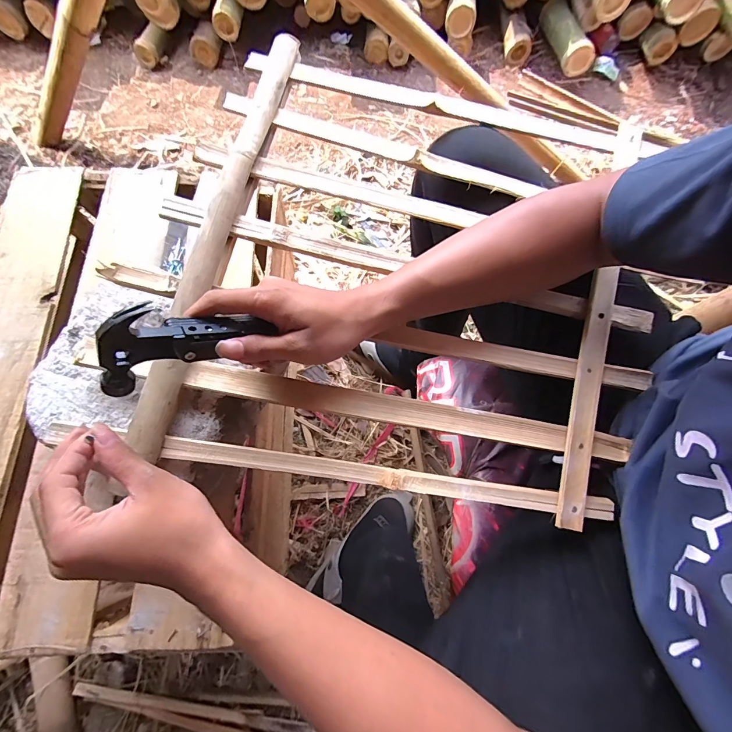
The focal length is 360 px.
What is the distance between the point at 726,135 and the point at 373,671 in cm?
40.6

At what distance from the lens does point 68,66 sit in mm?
753

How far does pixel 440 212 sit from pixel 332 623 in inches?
14.92

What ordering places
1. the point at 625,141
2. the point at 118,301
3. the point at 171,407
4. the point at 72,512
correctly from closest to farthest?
the point at 72,512
the point at 171,407
the point at 118,301
the point at 625,141

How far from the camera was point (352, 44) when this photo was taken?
1.090 meters

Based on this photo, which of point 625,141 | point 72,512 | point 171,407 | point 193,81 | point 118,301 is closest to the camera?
point 72,512

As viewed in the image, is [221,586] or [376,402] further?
[376,402]

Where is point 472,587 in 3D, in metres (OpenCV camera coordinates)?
(0.108, 0.225, 0.361)

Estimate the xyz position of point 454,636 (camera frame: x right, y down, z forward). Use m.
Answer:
(0.082, 0.249, 0.327)

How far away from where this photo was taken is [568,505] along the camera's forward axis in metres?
0.327

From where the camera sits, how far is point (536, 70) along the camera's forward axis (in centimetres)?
117.4

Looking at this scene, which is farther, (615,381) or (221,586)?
(615,381)

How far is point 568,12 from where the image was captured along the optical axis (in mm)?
1049

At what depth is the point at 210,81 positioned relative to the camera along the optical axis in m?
1.094

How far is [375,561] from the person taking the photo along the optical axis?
0.489 m

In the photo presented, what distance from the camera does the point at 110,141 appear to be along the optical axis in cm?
96.9

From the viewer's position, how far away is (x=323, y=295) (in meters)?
0.292

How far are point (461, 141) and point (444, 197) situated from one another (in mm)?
61

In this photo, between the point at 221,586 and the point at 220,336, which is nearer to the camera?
the point at 221,586

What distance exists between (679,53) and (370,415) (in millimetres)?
1609

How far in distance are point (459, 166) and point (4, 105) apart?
139.9 centimetres

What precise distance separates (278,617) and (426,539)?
52.2 centimetres

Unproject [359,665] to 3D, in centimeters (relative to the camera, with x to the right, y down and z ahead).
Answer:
(-0.4, 19.0, 22.6)
